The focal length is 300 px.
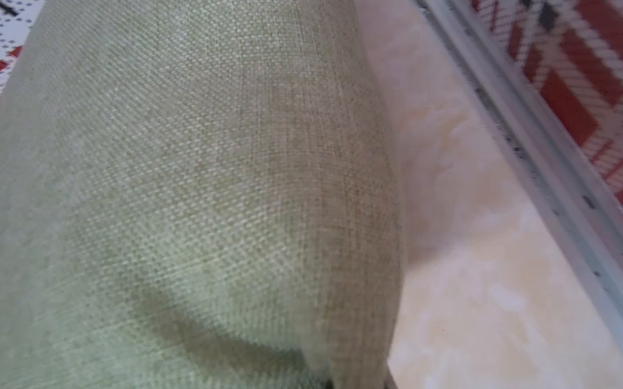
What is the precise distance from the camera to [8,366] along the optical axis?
7.5 cm

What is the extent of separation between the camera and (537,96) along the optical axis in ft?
0.90

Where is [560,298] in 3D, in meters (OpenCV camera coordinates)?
(0.177, 0.069, 0.184)

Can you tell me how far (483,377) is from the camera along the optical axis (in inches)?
7.42

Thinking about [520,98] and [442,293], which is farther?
[520,98]

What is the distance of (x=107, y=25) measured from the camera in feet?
0.33

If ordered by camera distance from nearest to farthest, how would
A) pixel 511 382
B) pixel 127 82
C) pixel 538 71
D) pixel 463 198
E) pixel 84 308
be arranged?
pixel 84 308 → pixel 127 82 → pixel 511 382 → pixel 463 198 → pixel 538 71

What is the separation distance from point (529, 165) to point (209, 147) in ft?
0.88

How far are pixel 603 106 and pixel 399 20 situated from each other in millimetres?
207

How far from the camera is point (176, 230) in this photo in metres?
0.06

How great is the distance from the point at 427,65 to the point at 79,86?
0.919ft

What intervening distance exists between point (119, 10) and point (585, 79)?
0.30 metres

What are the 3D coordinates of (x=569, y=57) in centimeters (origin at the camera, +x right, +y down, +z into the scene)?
(21.0, -10.4, 21.7)

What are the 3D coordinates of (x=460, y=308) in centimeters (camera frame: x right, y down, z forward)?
(11.4, 8.1, 20.8)

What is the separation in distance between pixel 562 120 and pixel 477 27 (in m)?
0.13

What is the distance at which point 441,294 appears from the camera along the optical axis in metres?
0.22

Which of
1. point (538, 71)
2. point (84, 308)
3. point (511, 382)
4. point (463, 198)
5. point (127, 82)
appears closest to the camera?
point (84, 308)

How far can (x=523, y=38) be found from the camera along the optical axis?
0.867ft

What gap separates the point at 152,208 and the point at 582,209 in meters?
0.29

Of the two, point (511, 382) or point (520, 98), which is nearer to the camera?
point (511, 382)

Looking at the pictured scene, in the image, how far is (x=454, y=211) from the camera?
0.761 feet

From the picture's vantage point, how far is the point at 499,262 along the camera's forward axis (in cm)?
20.6

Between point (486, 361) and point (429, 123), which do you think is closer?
point (486, 361)
